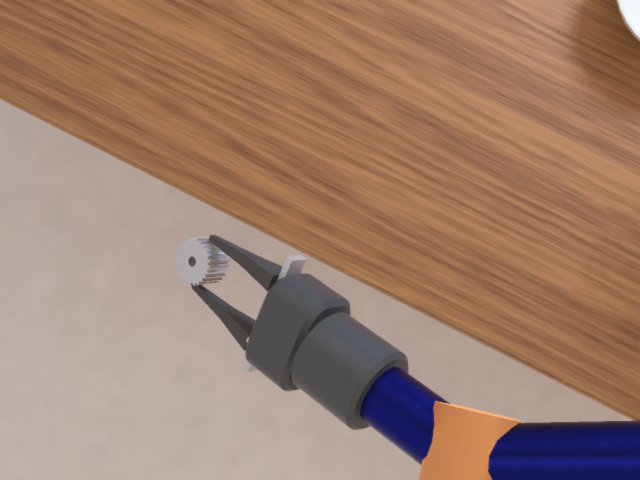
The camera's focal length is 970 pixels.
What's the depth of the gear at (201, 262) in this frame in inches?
27 in.
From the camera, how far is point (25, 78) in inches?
38 in.
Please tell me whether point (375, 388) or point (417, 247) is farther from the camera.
Point (417, 247).
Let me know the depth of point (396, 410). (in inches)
23 in.
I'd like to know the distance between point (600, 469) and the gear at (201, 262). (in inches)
12 in.
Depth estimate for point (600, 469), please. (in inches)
21 in.
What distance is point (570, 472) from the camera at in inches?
21 in.
